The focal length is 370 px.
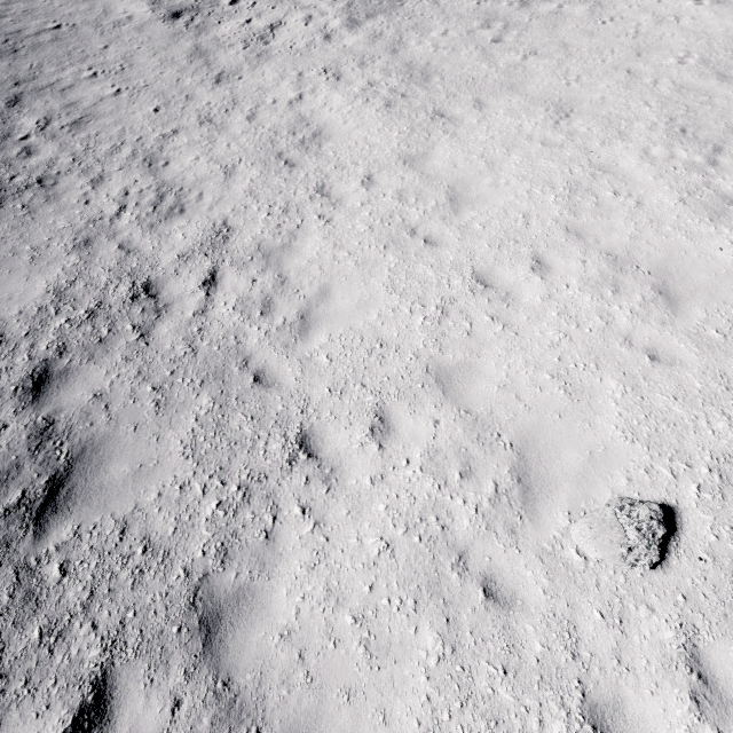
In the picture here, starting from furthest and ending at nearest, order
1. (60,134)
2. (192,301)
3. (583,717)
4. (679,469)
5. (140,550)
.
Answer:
(60,134) > (192,301) > (679,469) > (140,550) > (583,717)

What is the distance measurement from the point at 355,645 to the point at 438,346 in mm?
4039

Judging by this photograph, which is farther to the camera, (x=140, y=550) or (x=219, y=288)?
(x=219, y=288)

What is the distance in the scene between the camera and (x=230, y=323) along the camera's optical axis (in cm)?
626

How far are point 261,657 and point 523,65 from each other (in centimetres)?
1444

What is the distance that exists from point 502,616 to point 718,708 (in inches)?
79.3

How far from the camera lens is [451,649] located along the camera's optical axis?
12.6ft

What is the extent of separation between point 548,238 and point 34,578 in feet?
29.6

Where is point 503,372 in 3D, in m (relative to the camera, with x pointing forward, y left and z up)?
(5.54, -2.07, -0.10)

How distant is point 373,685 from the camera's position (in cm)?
370

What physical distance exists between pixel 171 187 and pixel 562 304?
8.33 meters

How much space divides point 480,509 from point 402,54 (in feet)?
43.7

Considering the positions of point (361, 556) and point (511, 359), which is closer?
point (361, 556)

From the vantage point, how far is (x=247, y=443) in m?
5.13

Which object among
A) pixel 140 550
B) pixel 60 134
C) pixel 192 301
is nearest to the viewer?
pixel 140 550

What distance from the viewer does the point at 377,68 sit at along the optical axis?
1099 cm

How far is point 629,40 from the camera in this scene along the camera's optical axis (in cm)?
1069

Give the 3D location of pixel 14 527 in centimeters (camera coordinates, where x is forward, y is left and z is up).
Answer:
(431, 414, -189)

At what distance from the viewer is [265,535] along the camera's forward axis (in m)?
4.50

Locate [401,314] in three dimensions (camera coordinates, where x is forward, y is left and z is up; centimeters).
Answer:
(627, -60, 89)

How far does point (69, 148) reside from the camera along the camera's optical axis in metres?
8.45

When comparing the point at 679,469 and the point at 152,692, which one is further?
the point at 679,469

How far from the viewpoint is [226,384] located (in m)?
5.62
